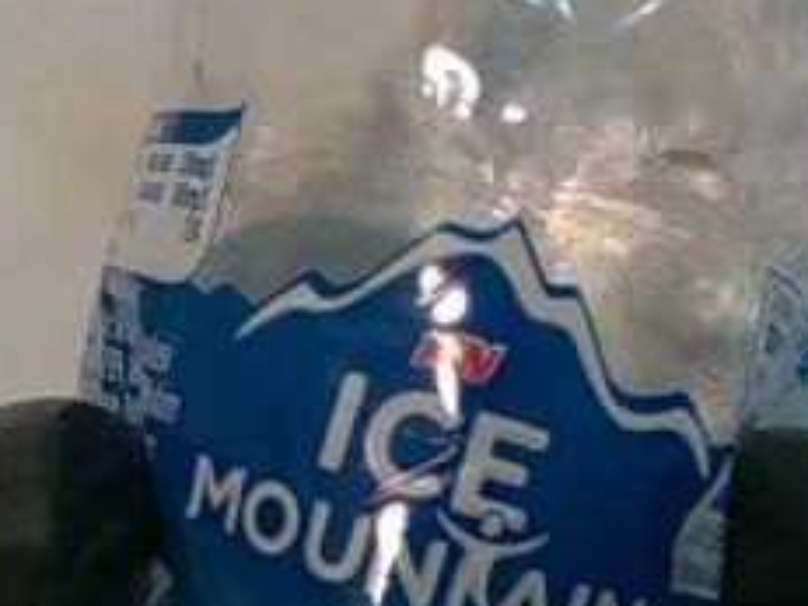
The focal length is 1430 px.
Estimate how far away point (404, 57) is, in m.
0.095
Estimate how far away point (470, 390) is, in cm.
8.7
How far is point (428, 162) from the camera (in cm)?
9.2
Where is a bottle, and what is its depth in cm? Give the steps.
Pixel: (533, 138)
Edges: (108, 264), (759, 413)
Size in pixels = sqrt((759 - 108)**2 + (413 - 264)**2) = 668 px
Actual size ~ 4.6 cm
Depth = focal length * actual size / size in pixels = 1430 * 4.6 / 668 = 9.8 cm
